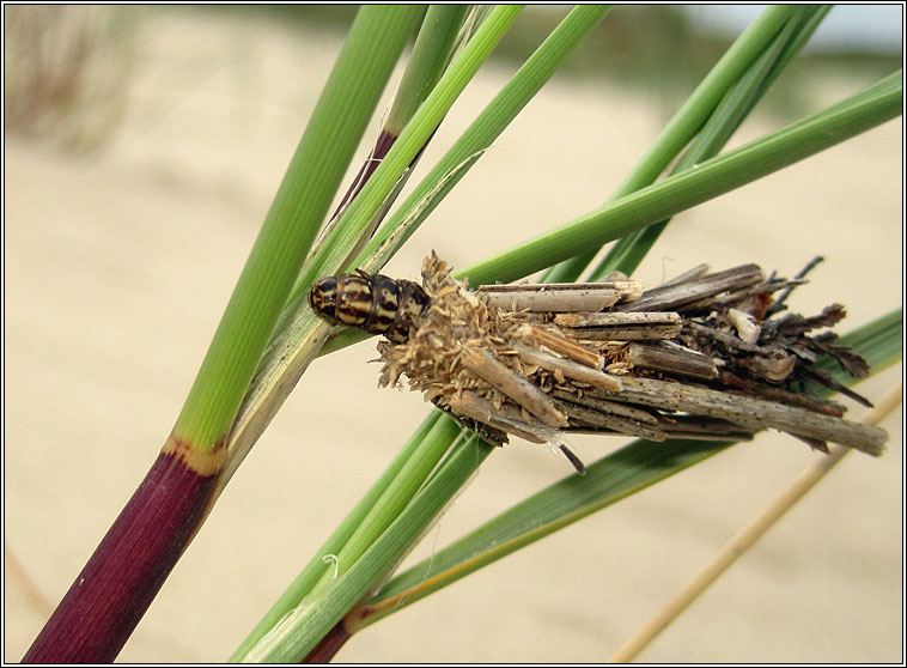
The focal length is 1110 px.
- depth reading for the twig bundle case: 9.2 cm.
- Euclidean the surface at (x=534, y=405)–the twig bundle case seen at (x=622, y=359): 1.0 cm.
- distance from camera to the surface at (x=505, y=399): 8.7 cm.
